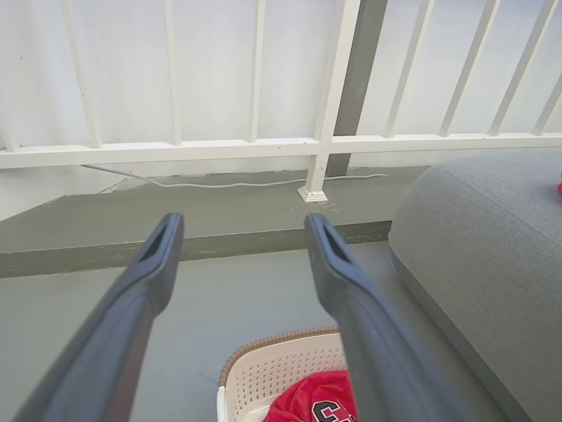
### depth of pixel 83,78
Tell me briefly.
58.7 centimetres.

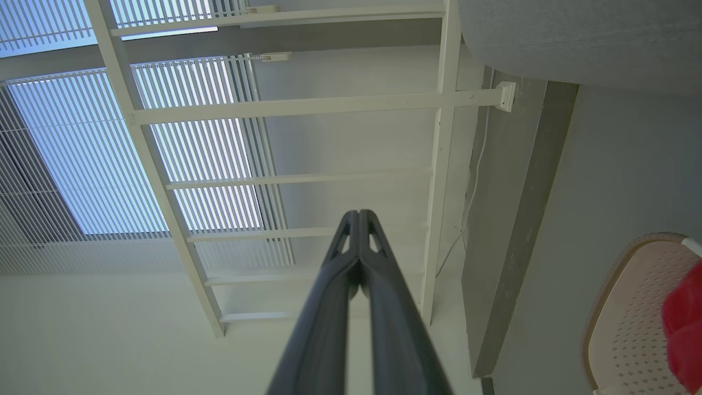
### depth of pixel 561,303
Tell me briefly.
57.7 centimetres.

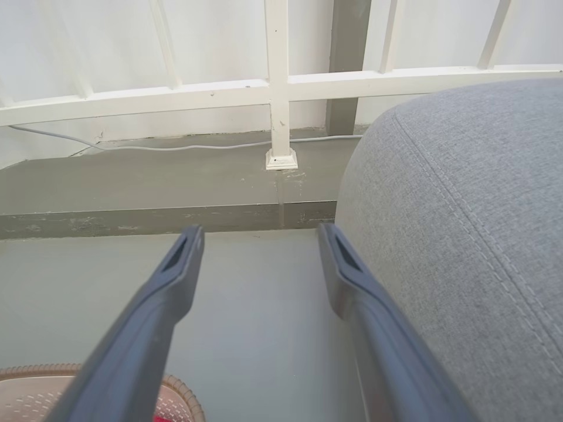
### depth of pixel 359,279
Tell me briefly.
8.4 centimetres.

